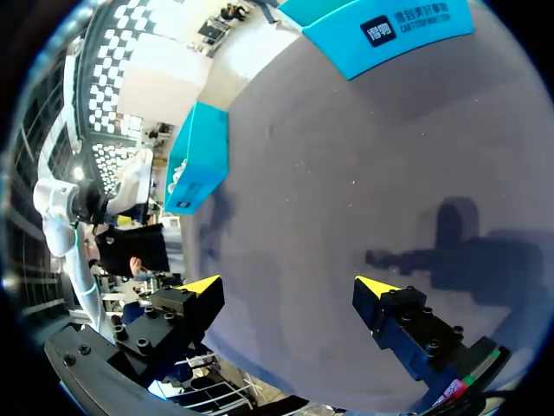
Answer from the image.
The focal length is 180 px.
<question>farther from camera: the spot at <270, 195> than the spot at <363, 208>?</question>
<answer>Yes</answer>
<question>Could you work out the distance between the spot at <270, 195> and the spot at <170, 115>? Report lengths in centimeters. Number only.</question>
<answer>623.3</answer>
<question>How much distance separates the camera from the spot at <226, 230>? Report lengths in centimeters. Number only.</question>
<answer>50.5</answer>
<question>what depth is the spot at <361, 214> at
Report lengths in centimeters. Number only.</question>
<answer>25.0</answer>
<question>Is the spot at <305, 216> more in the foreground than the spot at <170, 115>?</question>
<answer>Yes</answer>
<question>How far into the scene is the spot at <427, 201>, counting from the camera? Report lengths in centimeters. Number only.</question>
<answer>18.5</answer>
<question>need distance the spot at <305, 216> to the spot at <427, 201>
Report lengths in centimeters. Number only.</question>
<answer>20.0</answer>
